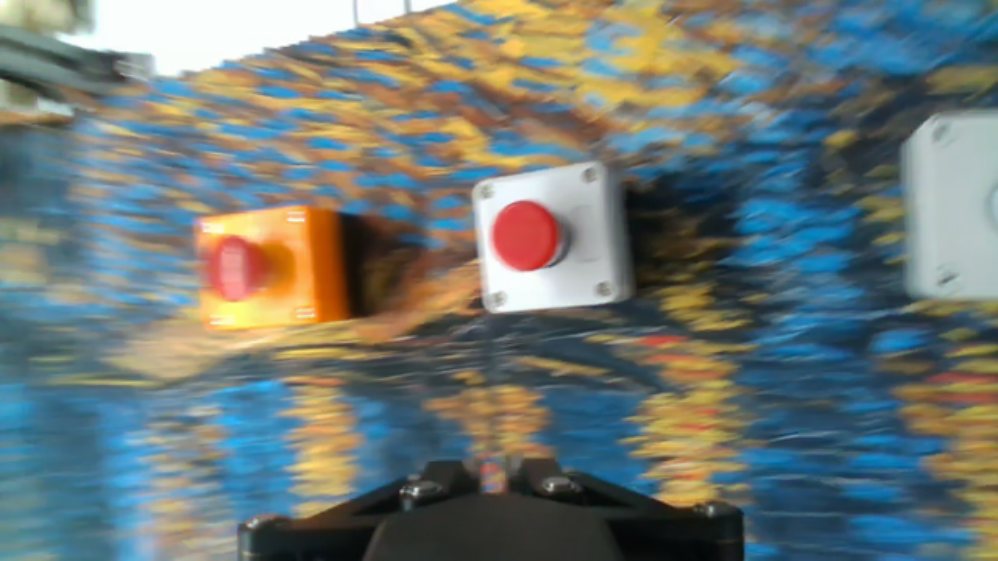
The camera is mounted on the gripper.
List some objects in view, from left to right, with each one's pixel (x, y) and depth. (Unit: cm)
- orange box with red button: [283, 265], 42.4 cm
- white box with red button: [557, 237], 32.9 cm

